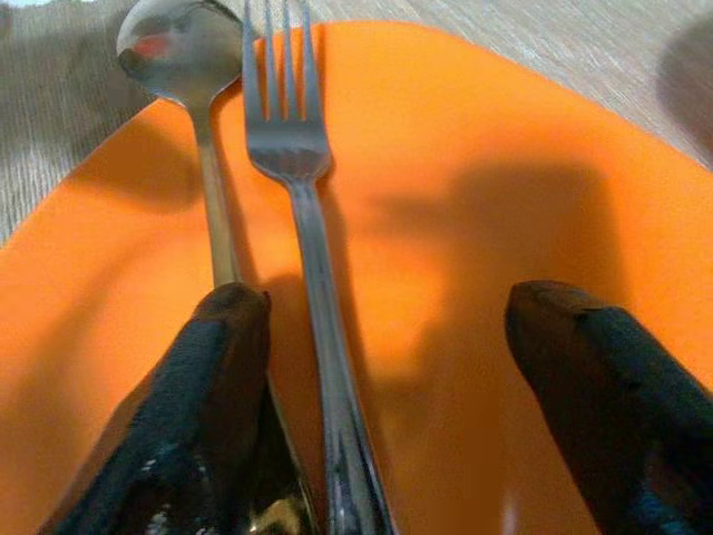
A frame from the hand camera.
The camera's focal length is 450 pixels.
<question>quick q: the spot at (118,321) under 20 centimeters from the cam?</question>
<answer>yes</answer>
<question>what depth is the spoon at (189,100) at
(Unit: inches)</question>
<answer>5.4 inches</answer>
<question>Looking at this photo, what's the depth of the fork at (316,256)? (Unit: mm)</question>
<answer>113 millimeters</answer>
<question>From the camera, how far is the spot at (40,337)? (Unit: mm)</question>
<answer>97 millimeters</answer>
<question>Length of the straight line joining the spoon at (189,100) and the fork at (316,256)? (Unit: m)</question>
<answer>0.068 meters</answer>
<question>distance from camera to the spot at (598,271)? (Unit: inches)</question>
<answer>4.5 inches</answer>
